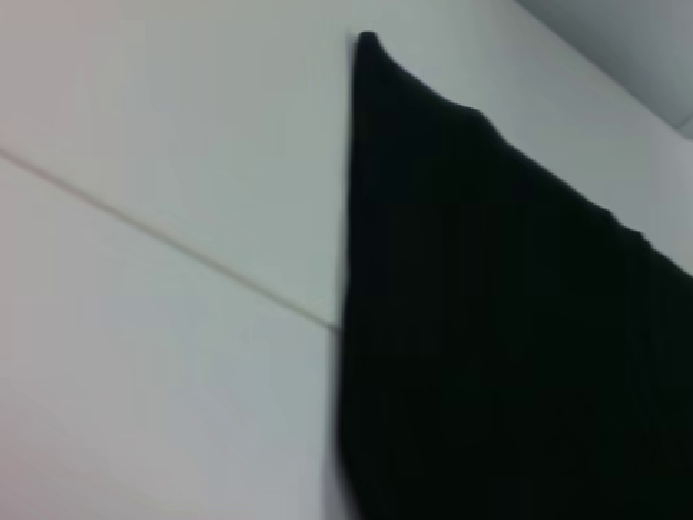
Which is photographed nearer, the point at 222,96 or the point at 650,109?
the point at 222,96

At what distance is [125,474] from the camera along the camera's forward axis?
0.281 m

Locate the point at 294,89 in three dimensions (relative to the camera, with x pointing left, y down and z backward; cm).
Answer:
(3.0, -9.7, -50.0)

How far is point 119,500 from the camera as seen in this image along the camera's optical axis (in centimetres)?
27.4

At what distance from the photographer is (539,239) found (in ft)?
1.901

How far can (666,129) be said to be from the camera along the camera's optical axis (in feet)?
3.214

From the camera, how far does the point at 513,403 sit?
0.447 metres

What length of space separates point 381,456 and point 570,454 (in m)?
0.138

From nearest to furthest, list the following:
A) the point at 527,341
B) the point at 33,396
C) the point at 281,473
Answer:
the point at 33,396, the point at 281,473, the point at 527,341

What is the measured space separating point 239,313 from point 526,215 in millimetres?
287

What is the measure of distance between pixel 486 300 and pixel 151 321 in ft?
0.727

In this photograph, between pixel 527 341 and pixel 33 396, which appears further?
pixel 527 341

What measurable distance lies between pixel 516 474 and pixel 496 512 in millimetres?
31

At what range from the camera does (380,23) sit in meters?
0.637

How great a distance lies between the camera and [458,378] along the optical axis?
42.7 cm

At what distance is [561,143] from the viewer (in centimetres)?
73.4

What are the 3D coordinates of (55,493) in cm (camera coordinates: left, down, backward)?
(8.7, 7.0, -26.2)

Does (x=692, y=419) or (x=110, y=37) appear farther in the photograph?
(x=692, y=419)

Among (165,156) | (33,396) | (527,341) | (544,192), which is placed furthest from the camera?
(544,192)

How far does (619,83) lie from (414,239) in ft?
2.062

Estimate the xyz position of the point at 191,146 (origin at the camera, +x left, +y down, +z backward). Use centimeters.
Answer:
(7.2, -5.2, -40.5)

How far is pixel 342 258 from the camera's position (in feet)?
1.411

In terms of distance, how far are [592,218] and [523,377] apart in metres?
0.228
